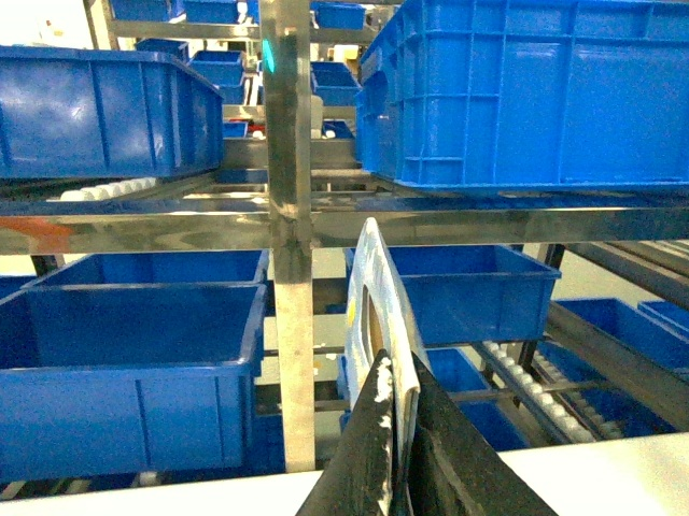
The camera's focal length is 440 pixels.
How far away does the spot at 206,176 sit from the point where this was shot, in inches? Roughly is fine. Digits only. 37
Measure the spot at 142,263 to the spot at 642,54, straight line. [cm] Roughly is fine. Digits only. 113
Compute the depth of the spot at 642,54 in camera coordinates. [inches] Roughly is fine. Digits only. 15
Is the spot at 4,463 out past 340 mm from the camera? Yes
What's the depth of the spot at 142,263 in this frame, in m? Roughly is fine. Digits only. 1.15
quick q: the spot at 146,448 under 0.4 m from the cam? No
